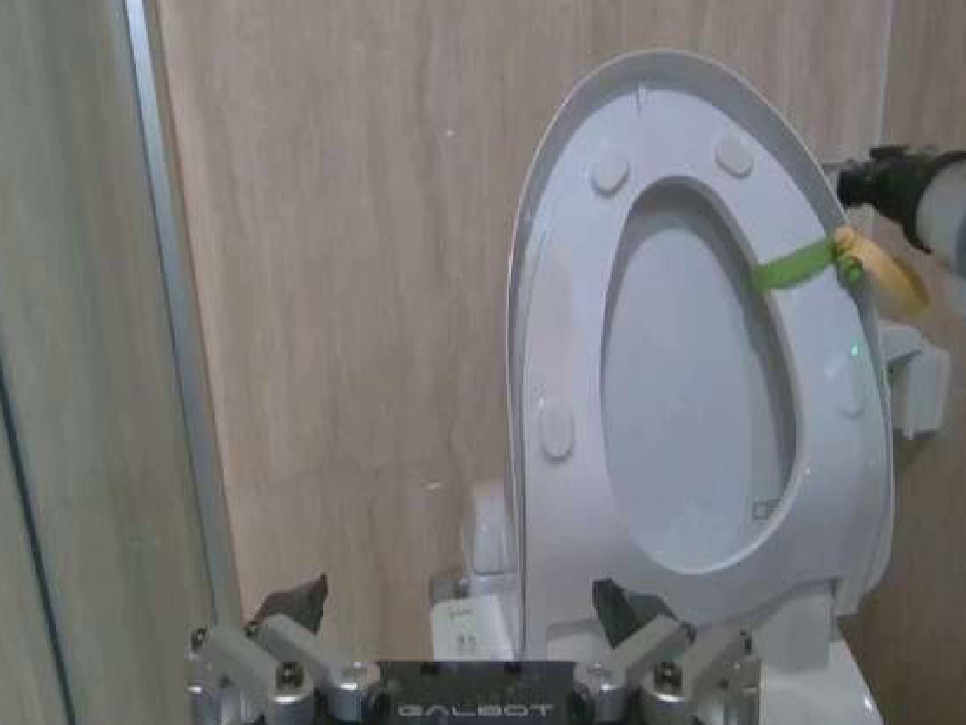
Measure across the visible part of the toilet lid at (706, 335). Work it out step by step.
Physical size ≈ 36.7 cm
Opposite edges: (510, 356), (873, 318)
Size in pixels = √((873 - 510)² + (356 - 318)²) = 365 px
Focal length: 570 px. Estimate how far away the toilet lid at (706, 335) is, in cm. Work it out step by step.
Depth = focal length × physical size / size in pixels = 570 × 36.7 / 365 = 57.3 cm
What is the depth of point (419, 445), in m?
0.92
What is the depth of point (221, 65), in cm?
79.0
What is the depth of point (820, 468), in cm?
55.8
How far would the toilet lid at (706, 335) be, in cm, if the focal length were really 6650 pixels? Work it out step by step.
Depth = focal length × physical size / size in pixels = 6650 × 36.7 / 365 = 668.6 cm
